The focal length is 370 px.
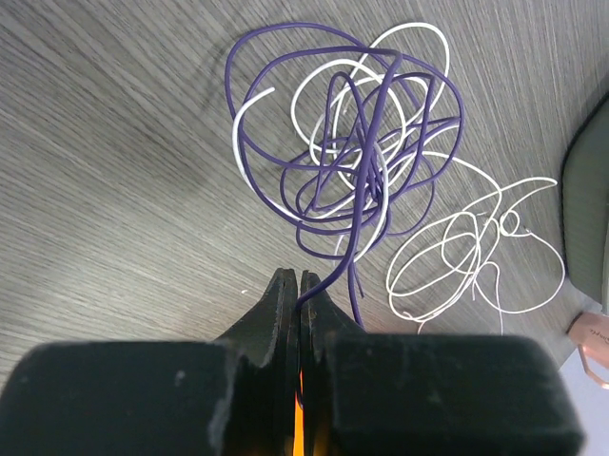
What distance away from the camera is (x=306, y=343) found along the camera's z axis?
7.6 cm

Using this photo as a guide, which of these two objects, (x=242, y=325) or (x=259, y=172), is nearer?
(x=242, y=325)

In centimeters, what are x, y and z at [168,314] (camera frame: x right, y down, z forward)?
(-7.2, 4.5, 19.5)

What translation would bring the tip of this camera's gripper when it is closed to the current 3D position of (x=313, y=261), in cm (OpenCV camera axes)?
(0.8, 0.2, 8.7)

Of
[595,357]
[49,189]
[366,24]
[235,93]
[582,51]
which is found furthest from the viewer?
[595,357]

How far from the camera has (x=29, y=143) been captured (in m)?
0.132

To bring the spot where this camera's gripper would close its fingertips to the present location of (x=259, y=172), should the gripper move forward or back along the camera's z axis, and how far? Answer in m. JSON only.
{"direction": "forward", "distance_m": 0.039}

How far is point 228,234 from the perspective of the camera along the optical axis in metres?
0.194

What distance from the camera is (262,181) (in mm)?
191

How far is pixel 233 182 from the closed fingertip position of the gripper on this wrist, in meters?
0.062

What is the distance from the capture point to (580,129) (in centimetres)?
36.0

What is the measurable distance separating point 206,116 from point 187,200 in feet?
0.130

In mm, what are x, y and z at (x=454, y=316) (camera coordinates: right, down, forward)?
(154, 90, 386)

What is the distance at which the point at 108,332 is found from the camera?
0.180 meters

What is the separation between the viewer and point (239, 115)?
0.158m

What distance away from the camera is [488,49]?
9.47 inches

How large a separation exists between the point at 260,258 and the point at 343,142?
0.263 ft

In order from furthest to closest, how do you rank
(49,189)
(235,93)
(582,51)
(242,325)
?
1. (582,51)
2. (235,93)
3. (49,189)
4. (242,325)

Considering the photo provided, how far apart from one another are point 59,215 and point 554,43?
34.0 cm

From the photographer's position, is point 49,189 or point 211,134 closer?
point 49,189

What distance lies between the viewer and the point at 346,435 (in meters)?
0.030

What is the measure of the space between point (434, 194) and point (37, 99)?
0.240 meters

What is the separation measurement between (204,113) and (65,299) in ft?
0.334

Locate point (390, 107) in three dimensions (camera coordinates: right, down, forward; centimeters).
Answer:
(4.9, -7.1, 21.6)

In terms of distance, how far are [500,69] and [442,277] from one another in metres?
0.175

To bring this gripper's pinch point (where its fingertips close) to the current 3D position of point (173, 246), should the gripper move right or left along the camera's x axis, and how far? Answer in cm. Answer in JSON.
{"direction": "left", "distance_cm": 6.0}

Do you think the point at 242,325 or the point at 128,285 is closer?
the point at 242,325
